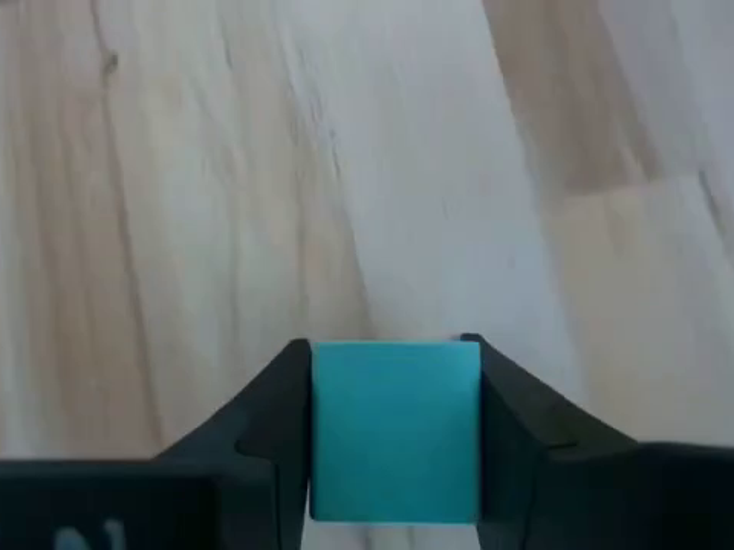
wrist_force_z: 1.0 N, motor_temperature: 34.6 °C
Along the viewing direction, how far away is the point at 312,156 (mm)?

112 mm

Range to the teal cube near 393,434 (mm)?

83 mm

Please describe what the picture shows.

A teal block is held between the black jaws of a gripper above a light wooden surface with visible grain.

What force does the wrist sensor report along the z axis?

The wrist sensor reports a force of 1.0 N along the z axis.

How far is the point at 161,404 from where the picture was taken (mm)?

107 mm

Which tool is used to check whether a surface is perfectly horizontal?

A spirit level

How far is the point at 730,132 from where the picture was taken (mm)?

113 mm

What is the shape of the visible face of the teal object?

Square

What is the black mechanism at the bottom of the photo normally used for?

Grasping and holding objects

